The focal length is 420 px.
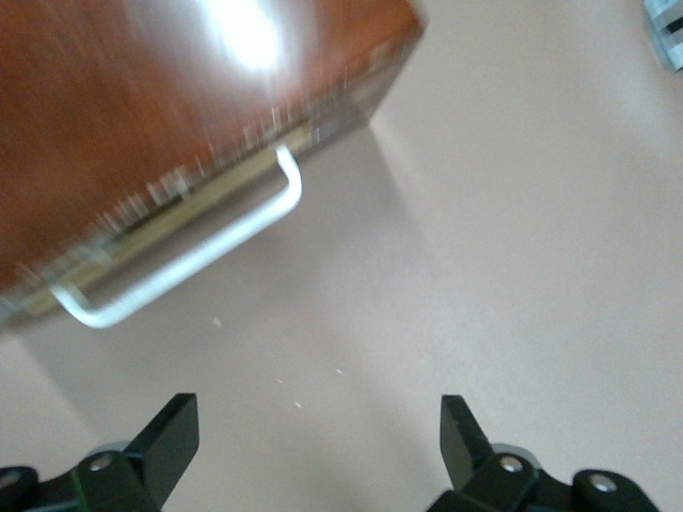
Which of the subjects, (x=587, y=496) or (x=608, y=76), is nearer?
(x=587, y=496)

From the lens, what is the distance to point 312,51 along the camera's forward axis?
191 mm

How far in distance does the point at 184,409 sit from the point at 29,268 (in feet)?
0.391

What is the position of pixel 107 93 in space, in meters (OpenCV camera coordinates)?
(-0.107, -0.075, 0.184)

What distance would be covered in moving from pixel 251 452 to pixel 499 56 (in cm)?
47.3

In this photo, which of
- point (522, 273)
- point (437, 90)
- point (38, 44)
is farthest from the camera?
point (522, 273)

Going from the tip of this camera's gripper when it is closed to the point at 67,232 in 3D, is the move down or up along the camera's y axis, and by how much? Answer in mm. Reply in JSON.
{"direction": "up", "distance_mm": 75}

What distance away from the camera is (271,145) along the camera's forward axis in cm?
23.5

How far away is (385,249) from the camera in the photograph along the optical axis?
0.416m

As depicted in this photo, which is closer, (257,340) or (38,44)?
(38,44)

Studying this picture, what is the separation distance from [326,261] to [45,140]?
26.2 centimetres

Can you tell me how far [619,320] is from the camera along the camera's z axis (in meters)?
0.448

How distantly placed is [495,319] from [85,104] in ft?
1.294

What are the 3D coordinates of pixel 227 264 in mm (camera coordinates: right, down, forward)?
(-114, 3, 403)

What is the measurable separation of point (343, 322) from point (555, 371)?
239mm

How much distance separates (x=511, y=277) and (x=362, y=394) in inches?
7.77

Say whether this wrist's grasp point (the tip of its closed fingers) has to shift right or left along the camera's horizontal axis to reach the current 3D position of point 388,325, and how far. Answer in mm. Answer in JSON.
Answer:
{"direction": "right", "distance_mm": 55}

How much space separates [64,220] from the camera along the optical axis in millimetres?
188

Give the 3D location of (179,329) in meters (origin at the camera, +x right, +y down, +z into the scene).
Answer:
(-0.162, 0.067, 0.404)

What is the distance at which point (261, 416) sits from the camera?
0.420 meters

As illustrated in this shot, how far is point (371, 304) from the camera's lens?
0.420m

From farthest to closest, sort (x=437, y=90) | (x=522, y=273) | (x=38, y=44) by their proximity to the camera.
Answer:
1. (x=522, y=273)
2. (x=437, y=90)
3. (x=38, y=44)

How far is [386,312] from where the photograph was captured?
42.2 cm

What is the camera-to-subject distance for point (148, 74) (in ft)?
0.609

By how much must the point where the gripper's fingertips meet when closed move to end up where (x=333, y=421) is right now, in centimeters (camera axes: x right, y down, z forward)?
(-0.1, 10.5, 26.3)

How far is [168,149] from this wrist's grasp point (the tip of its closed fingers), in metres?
0.136

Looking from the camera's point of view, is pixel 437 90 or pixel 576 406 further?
pixel 576 406
